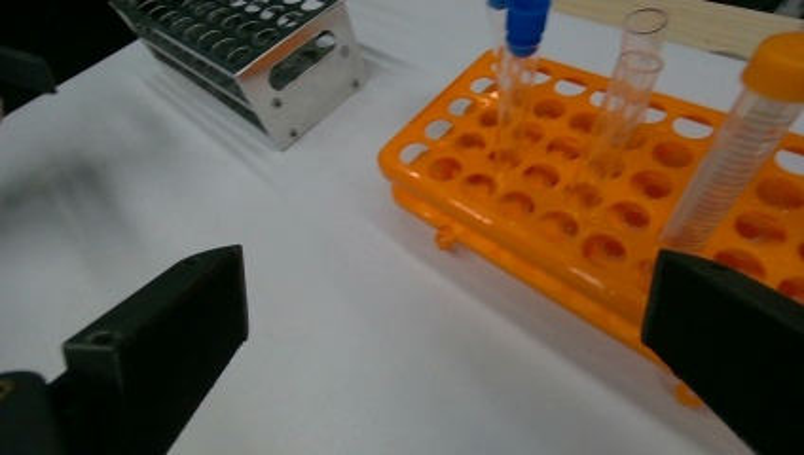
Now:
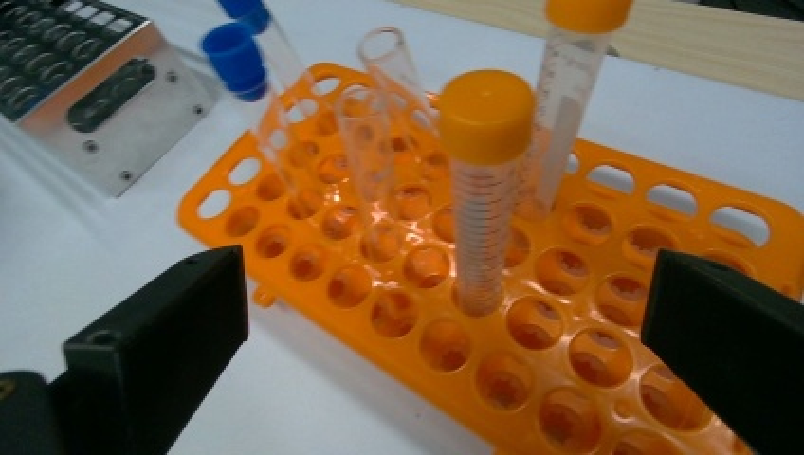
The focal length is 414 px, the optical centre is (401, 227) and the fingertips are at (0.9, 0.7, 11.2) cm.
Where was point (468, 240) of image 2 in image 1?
[723, 176]
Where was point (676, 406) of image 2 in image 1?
out of view
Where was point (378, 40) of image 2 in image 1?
[644, 17]
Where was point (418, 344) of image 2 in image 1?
[631, 274]
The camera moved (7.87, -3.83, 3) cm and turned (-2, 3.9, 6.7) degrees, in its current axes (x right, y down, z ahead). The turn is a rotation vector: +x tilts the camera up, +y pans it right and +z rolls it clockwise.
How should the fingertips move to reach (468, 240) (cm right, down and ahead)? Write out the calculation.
Same point in image 1: (723, 176)
Lens distortion: small
With the camera's turn undone = (723, 176) rotated by (2, -3.9, -6.7) degrees = (673, 130)
Shift in x = 673 - 468 = 205 px
Pixels from centre = 673 - 401 = 272 px
Depth = (focal length * move right - pixels from centre * move ahead) / shift = (414 * 7.87 - 272 * 3) / 205 = (3258.18 - 816) / 205 = 2442.18 / 205 = 11.9 cm
Right of the camera = (x - centre x) * depth / focal length = (468 - 401) * 11.9 / 414 = 1.9 cm
Down from the camera = (y - centre y) * depth / focal length = (240 - 227) * 11.9 / 414 = 0.4 cm
From the fingertips = (right, down, depth) - fingertips = (1.9, 0.4, 11.9) - (0.9, 0.7, 11.2) = (1.0, -0.3, 0.7) cm
Would the fingertips close on that exact spot? maybe
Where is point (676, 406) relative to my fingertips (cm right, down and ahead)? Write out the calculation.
Same point in image 1: out of view, so can't triangulate
Depth by eye: about 12.5 cm
Right of the camera = (x - centre x) * depth / focal length = (676 - 401) * 12.5 / 414 = 8.3 cm
Down from the camera = (y - centre y) * depth / focal length = (406 - 227) * 12.5 / 414 = 5.4 cm
From the fingertips = (right, down, depth) - fingertips = (8.3, 5.4, 12.5) - (0.9, 0.7, 11.2) = (7.4, 4.7, 1.3) cm
Would the fingertips close on that exact spot? no
